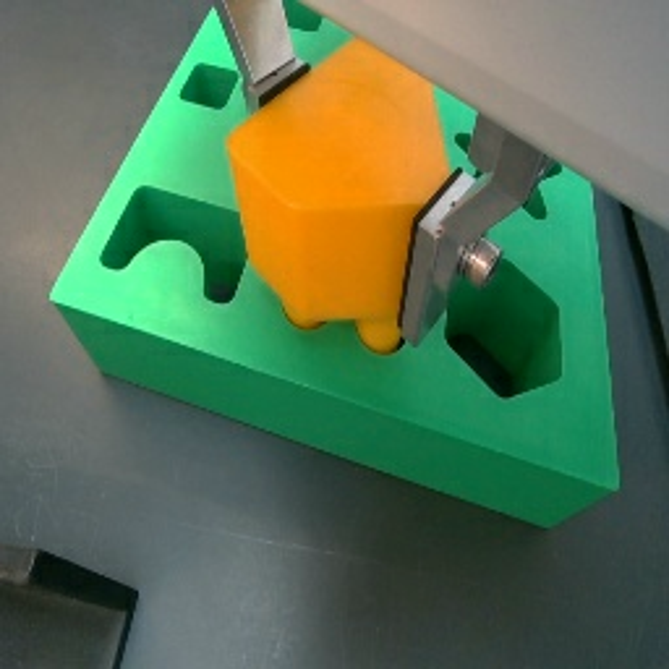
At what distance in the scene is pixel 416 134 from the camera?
12.9 cm

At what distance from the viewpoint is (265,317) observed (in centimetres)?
16.7

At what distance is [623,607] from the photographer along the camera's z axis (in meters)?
0.18

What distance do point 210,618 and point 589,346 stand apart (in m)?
0.18

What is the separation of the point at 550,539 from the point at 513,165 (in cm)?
15.1

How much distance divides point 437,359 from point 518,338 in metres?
0.07

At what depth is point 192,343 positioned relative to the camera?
16.1cm

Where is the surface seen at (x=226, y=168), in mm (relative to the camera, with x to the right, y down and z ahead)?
(-49, -61, 199)

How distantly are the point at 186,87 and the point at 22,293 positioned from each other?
0.413ft

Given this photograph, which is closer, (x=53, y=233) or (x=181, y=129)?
(x=181, y=129)

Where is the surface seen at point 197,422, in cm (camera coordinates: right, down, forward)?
(-6.4, 3.3, 20.1)

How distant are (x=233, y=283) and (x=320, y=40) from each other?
0.13 m

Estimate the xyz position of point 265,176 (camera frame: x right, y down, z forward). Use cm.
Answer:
(-1.8, -3.4, 11.8)

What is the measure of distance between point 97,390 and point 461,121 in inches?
8.73

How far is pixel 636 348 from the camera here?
0.23 meters

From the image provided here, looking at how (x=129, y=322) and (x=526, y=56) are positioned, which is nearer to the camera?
(x=526, y=56)

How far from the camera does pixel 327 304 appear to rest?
5.43 inches

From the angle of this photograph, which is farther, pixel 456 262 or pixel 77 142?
pixel 77 142

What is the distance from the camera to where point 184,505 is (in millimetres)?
185

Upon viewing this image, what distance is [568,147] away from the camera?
0.06 metres

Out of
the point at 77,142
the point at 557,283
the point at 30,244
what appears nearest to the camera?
the point at 557,283

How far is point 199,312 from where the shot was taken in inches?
6.55

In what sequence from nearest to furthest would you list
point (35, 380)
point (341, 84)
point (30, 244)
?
point (341, 84)
point (35, 380)
point (30, 244)
